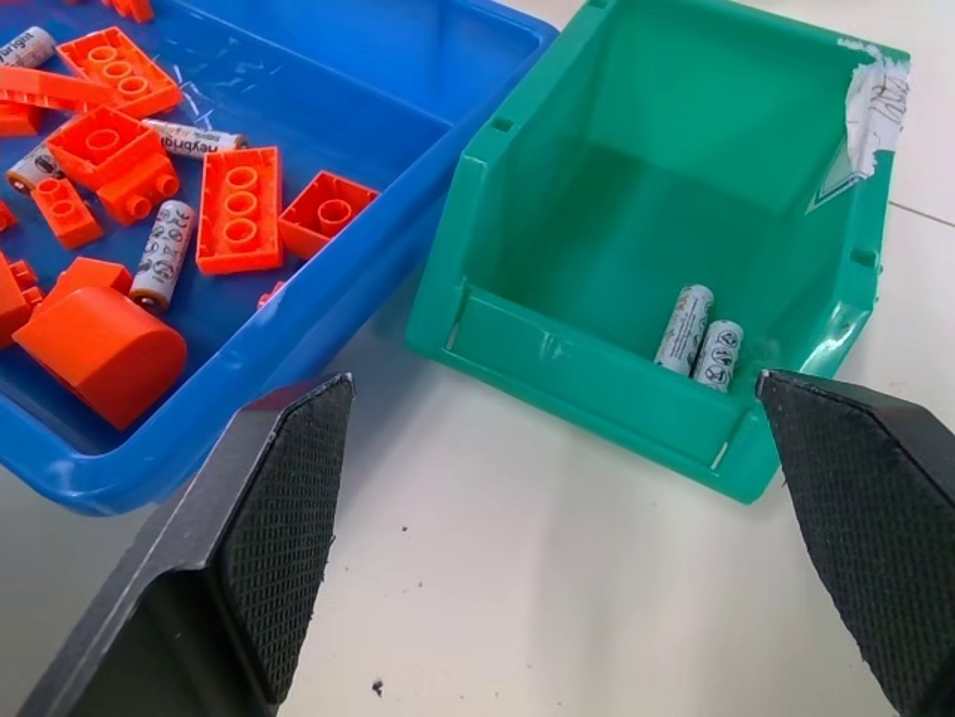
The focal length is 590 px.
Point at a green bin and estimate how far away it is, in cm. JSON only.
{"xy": [597, 208], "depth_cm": 27.5}
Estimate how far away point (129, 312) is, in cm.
19.1
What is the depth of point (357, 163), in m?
0.269
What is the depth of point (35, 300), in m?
0.212
